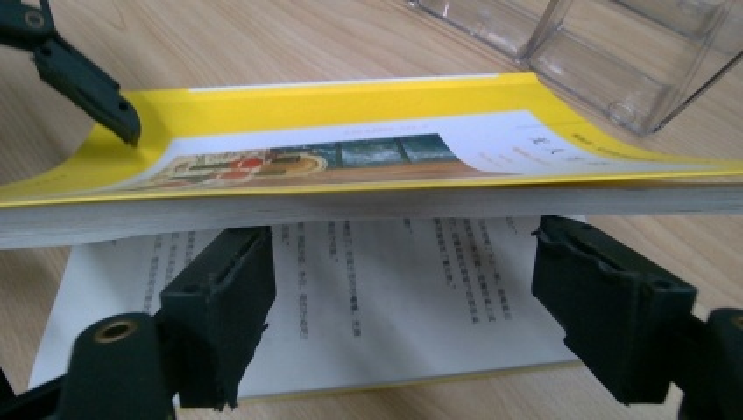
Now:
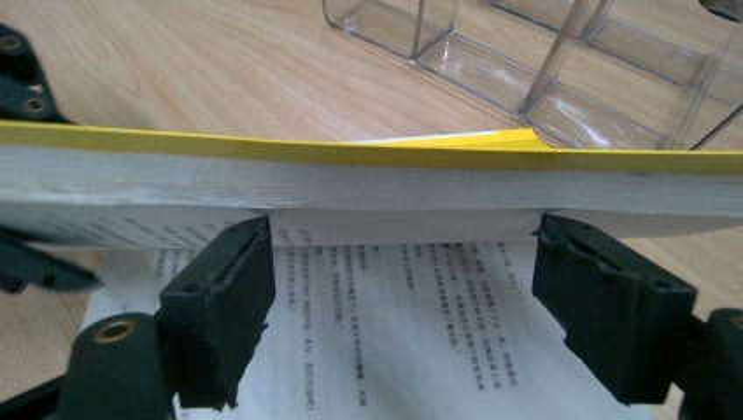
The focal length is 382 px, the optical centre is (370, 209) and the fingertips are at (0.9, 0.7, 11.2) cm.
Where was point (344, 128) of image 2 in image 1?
[340, 69]
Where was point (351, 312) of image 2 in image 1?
[346, 247]
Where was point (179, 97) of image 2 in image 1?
[167, 33]
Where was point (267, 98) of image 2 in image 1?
[260, 37]
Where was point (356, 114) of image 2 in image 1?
[353, 56]
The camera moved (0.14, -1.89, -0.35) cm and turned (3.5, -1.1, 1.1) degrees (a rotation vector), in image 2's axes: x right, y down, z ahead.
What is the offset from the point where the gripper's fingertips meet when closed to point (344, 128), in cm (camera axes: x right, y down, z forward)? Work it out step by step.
Match in image 1: (340, 69)
Lens distortion: small
Without the rotation = (340, 69) rotated by (-3.5, 1.1, -1.1) degrees = (345, 96)
Parallax in y = 96 - 128 = -32 px
Pixels from centre = 96 - 209 = -113 px
Depth = (focal length * move down - pixels from centre * move ahead) / parallax = (382 * (-1.89) - (-113) * (-0.35)) / (-32) = (-721.98 - 39.55) / (-32) = -761.53 / (-32) = 23.8 cm
Right of the camera = (x - centre x) * depth / focal length = (344 - 370) * 23.8 / 382 = -1.6 cm
Down from the camera = (y - centre y) * depth / focal length = (128 - 209) * 23.8 / 382 = -5.0 cm
From the fingertips = (right, down, depth) - fingertips = (-1.6, -5.0, 23.8) - (0.9, 0.7, 11.2) = (-2.5, -5.7, 12.6) cm
Between the fingers? no
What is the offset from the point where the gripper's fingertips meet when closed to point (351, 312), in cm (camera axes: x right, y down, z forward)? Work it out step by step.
Match in image 1: (346, 247)
Lens distortion: small
Without the rotation = (346, 247) rotated by (-3.5, 1.1, -1.1) degrees = (354, 271)
Parallax in y = 271 - 312 = -41 px
Pixels from centre = 271 - 209 = 62 px
Depth = (focal length * move down - pixels from centre * move ahead) / parallax = (382 * (-1.89) - 62 * (-0.35)) / (-41) = (-721.98 - (-21.7)) / (-41) = -700.28 / (-41) = 17.1 cm
Right of the camera = (x - centre x) * depth / focal length = (351 - 370) * 17.1 / 382 = -0.9 cm
Down from the camera = (y - centre y) * depth / focal length = (312 - 209) * 17.1 / 382 = 4.6 cm
From the fingertips = (right, down, depth) - fingertips = (-0.9, 4.6, 17.1) - (0.9, 0.7, 11.2) = (-1.8, 3.9, 5.9) cm
Between the fingers? no
